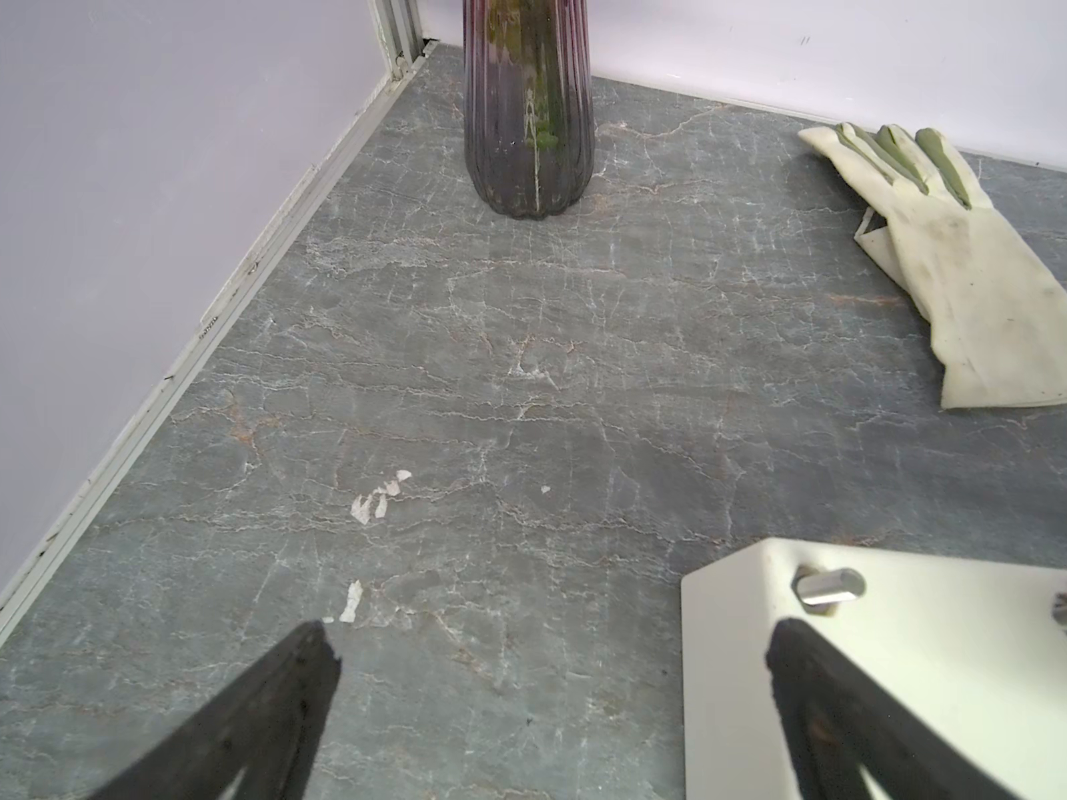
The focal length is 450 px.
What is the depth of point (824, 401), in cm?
29.2
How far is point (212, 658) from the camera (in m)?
0.233
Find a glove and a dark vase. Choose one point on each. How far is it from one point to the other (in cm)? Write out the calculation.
Glove: at (1017, 345), depth ≈ 30.2 cm
Dark vase: at (528, 93), depth ≈ 30.2 cm
Offset in the image plane ≈ 36.5 cm
Depth offset = 30.2 - 30.2 = 0.0 cm
Distance = √(offset in the image plane² + depth offset²) = √(36.5² + 0.0²) = 36.5 cm
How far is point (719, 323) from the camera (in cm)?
31.9
